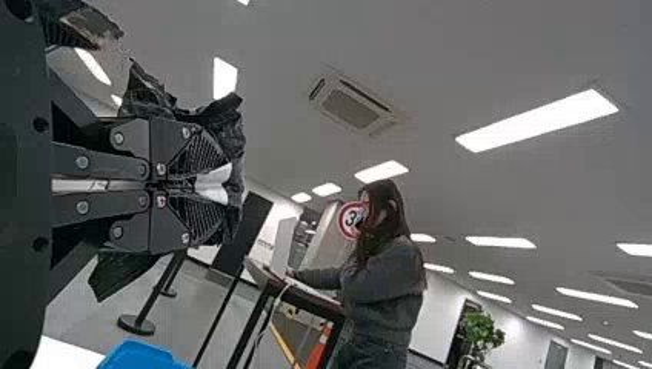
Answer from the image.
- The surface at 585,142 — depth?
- 257 centimeters
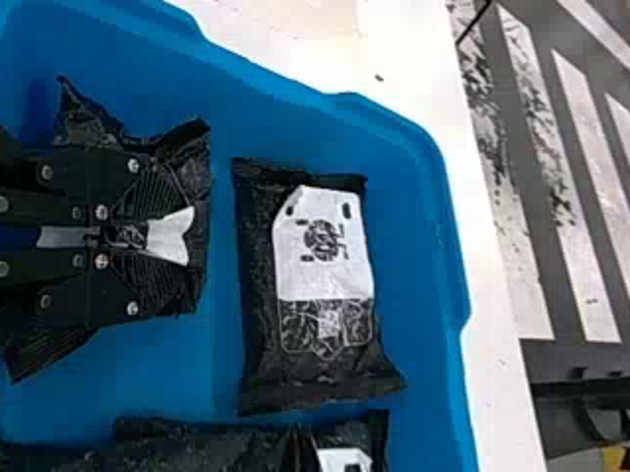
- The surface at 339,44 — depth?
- 37 centimeters
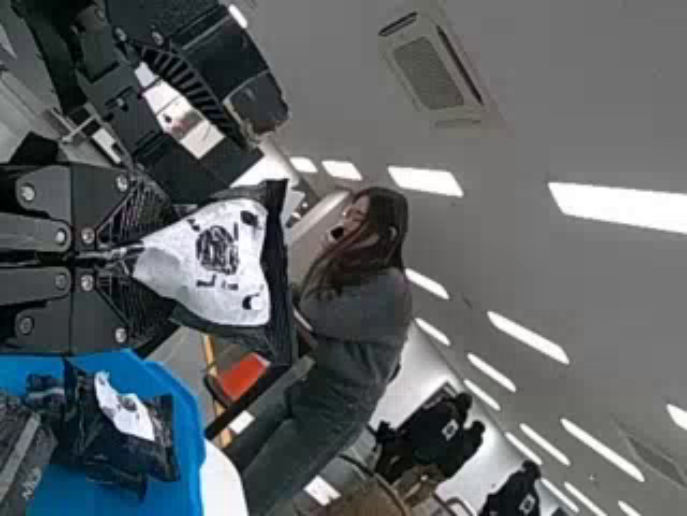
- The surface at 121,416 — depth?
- 39 centimeters
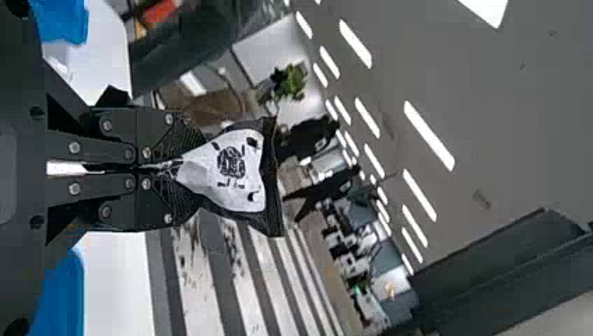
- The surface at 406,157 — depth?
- 552 centimeters
